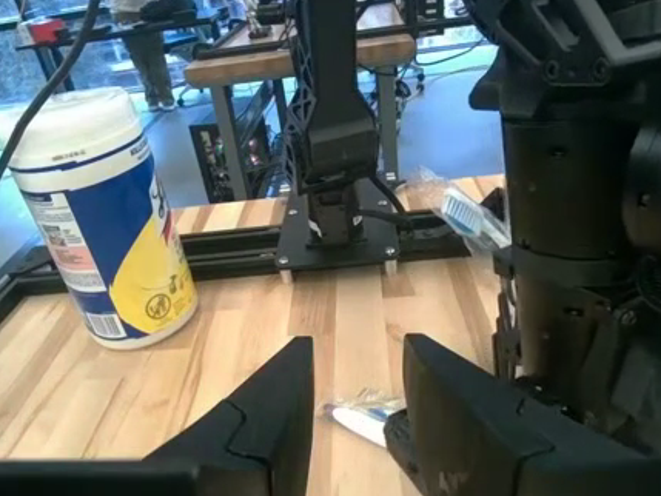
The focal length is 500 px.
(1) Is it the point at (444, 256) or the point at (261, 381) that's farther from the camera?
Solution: the point at (444, 256)
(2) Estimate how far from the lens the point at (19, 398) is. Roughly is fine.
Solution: 413mm
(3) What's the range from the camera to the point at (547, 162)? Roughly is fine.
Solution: 156mm
